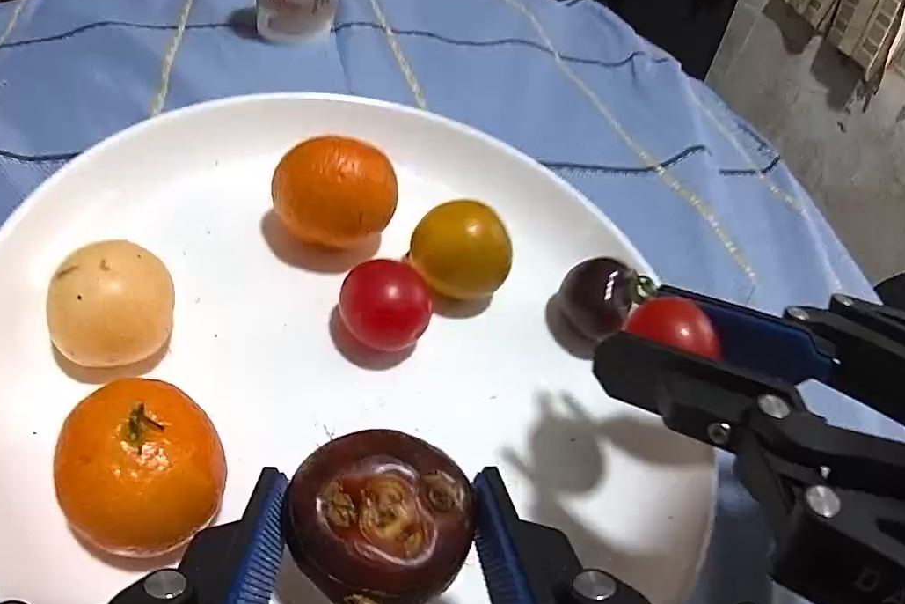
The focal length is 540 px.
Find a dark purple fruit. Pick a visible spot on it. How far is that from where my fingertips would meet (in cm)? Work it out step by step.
Where the fingertips would meet: at (377, 491), depth: about 13.1 cm
Dark purple fruit: at (378, 526), depth: about 10.1 cm
Forward = object depth - fingertip depth = 10.1 - 13.1 = -3.0 cm
Right of the fingertips: about 0.0 cm
Down from the fingertips: about -0.1 cm
Straight-line distance = sqrt(forward^2 + right^2 + down^2) = sqrt((-3.0)^2 + 0.0^2 + (-0.1)^2) = 3.0 cm
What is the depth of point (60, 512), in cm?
12.9
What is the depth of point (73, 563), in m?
0.119
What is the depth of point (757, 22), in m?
1.075
